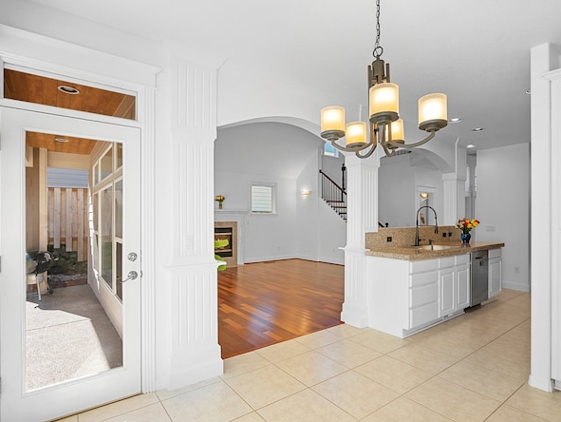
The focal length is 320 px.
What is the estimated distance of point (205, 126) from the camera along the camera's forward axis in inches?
111

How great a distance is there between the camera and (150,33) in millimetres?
2518

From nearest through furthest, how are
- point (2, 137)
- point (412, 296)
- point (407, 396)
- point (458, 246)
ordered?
point (2, 137) → point (407, 396) → point (412, 296) → point (458, 246)

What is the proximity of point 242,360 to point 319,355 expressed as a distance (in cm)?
75

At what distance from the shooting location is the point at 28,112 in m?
2.12

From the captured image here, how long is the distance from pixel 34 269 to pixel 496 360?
3973 mm

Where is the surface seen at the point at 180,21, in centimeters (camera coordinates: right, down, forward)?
(-73, -139, 236)

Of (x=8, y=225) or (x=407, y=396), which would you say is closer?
(x=8, y=225)

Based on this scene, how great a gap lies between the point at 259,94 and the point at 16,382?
2974 mm

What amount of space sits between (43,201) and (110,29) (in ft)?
4.47

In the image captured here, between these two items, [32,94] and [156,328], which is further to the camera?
[156,328]

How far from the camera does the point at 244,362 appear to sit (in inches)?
120

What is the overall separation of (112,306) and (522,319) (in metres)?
4.93

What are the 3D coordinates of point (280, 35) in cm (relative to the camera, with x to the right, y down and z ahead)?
(0, -139, 255)

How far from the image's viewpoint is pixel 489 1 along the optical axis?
215 cm

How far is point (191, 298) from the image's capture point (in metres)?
2.72

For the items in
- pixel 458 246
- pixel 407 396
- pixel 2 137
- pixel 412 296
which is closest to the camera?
pixel 2 137

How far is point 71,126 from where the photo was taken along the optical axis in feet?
7.49

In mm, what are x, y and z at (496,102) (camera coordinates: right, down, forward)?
(2716, -1365, 4052)

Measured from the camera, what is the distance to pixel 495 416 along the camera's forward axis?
7.24 ft

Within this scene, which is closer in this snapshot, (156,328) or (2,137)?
(2,137)

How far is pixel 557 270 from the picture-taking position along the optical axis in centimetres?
256

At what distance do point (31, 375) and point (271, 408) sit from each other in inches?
64.2
